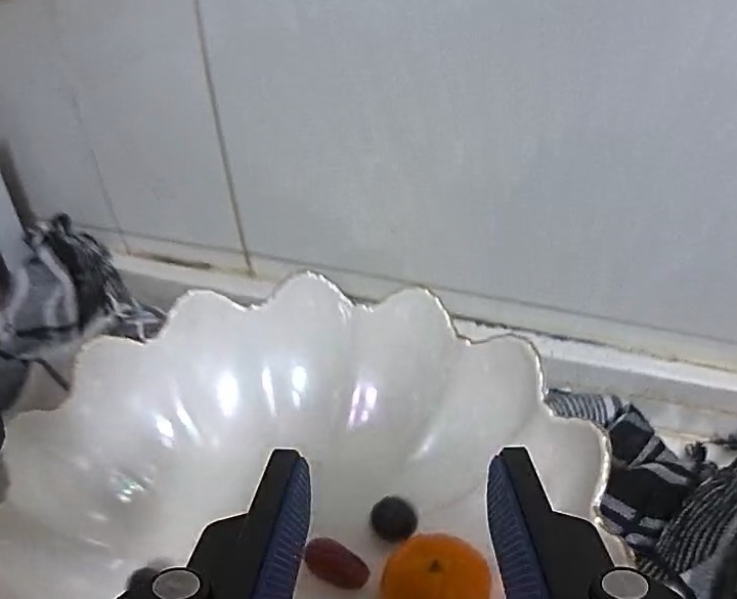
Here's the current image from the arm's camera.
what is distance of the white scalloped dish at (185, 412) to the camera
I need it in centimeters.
around 32.6 cm
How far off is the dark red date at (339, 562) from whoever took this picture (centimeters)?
around 26.6 cm
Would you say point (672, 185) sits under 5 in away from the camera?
nope
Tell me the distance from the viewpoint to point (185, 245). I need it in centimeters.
around 40.0 cm
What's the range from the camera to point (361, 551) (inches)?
around 11.1 in
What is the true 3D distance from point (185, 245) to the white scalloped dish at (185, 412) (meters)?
around 0.123 m
